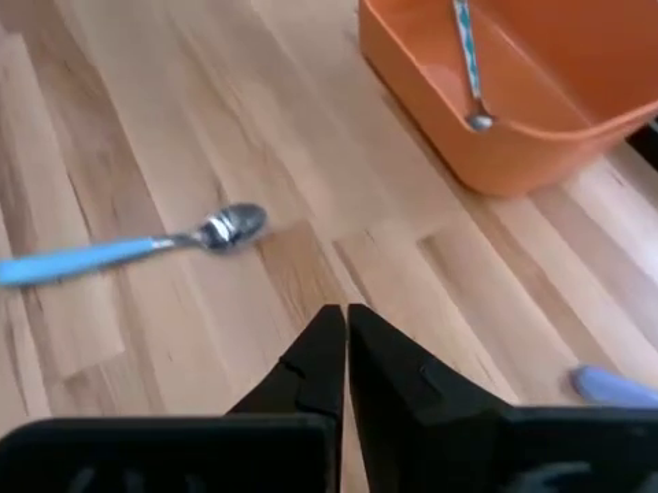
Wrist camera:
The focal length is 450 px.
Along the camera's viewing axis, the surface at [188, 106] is 31.5 centimeters out.
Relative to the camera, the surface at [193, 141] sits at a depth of 30.2 centimeters.
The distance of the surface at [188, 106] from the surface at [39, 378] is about 20.1 centimeters.
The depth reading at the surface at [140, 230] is 26.9 centimeters.
